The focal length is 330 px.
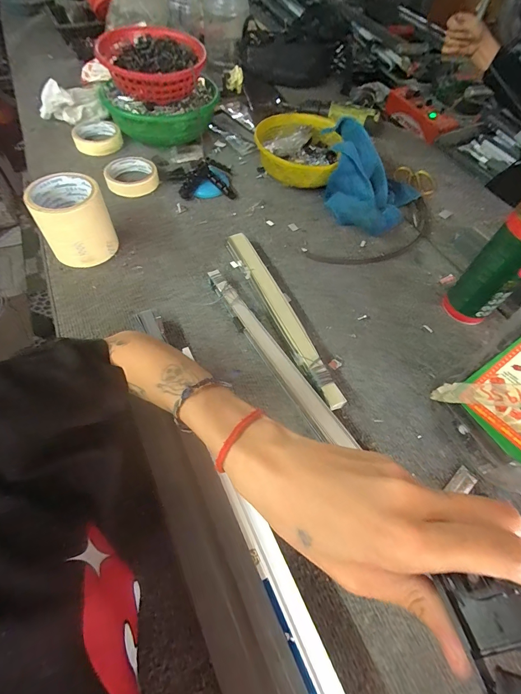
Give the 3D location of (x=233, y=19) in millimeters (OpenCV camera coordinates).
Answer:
(-69, -854, 862)

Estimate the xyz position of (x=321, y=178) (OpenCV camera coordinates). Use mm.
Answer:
(113, -311, 610)

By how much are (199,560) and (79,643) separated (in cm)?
10.3

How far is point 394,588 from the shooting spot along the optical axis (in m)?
0.147

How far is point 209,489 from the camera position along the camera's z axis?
0.304 m

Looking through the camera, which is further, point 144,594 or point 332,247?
point 332,247

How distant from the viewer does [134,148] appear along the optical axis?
2.223 feet

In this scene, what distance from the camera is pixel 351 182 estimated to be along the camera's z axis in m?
0.602

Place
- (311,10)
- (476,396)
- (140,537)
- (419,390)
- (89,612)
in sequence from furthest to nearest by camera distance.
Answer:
(311,10), (419,390), (476,396), (140,537), (89,612)

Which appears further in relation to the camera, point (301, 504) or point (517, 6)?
point (517, 6)

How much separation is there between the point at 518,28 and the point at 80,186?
1974 mm

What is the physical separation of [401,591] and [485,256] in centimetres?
43.0

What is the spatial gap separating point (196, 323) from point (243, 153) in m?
0.459

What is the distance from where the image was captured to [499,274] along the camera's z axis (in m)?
0.421

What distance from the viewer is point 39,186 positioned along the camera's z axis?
0.445 metres

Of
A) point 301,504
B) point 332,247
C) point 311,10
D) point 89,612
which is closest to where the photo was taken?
point 301,504

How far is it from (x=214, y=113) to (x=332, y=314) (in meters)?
0.606

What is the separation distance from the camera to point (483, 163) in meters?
1.259

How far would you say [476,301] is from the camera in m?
0.462

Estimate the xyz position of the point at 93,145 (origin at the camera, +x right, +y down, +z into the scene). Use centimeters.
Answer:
(-32.1, -38.8, 63.6)

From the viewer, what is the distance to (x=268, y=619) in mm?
266

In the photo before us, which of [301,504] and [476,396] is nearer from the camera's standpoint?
[301,504]

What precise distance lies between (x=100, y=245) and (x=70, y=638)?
1.517 ft
